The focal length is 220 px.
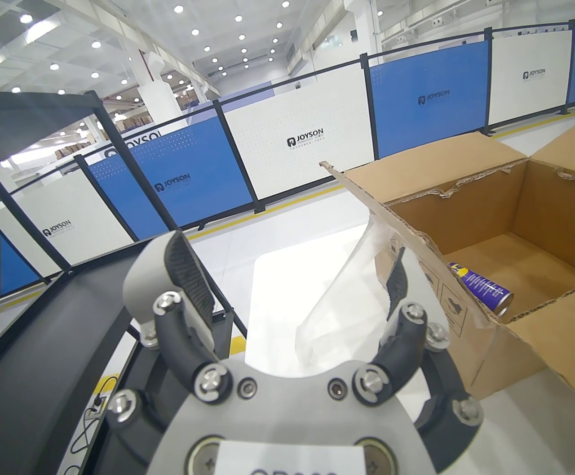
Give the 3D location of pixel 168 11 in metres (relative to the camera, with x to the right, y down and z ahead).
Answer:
(-2.107, -3.788, 3.263)

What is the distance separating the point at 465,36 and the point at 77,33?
528.5 centimetres

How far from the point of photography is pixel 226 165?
2.256 m

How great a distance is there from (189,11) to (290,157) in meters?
3.704

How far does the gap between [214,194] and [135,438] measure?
253.0cm

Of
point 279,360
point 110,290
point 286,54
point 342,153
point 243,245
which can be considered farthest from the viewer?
point 286,54

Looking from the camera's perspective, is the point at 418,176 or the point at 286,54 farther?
the point at 286,54

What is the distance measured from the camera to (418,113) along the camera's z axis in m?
2.298

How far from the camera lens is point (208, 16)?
3700mm

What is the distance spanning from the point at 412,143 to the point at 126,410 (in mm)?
3021

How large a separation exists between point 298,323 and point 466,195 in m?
0.374

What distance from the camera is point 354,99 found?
214.2 centimetres

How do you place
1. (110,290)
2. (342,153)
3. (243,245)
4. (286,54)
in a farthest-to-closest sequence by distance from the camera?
(286,54)
(342,153)
(243,245)
(110,290)

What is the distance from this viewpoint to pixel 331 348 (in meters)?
0.344

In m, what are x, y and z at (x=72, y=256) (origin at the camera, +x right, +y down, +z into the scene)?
(-2.544, 0.216, 2.328)

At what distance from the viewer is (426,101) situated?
225.0cm

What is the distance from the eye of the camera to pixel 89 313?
1.297 ft

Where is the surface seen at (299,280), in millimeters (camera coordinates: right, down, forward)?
(14, 97, 497)

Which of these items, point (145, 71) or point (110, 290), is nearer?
point (110, 290)

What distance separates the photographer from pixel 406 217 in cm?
36.1

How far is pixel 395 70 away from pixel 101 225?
348.1 centimetres

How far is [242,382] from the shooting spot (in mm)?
64

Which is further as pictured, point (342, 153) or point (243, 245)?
point (342, 153)
